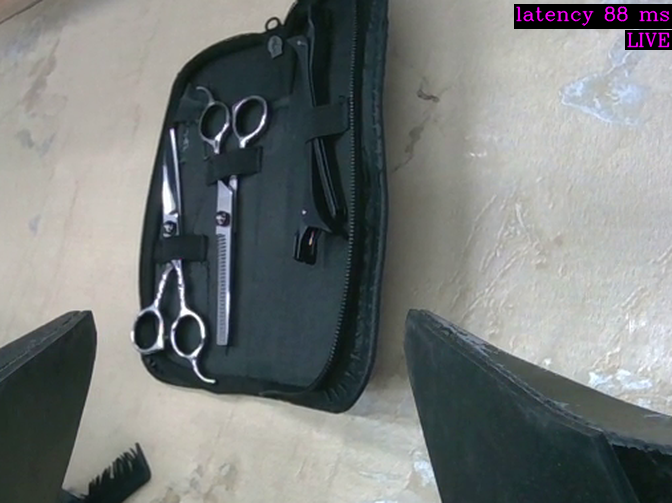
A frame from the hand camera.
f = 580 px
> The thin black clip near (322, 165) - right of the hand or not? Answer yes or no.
Yes.
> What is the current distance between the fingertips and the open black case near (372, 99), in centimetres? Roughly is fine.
13 centimeters.
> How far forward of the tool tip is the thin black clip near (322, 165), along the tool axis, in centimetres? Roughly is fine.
12 centimeters.
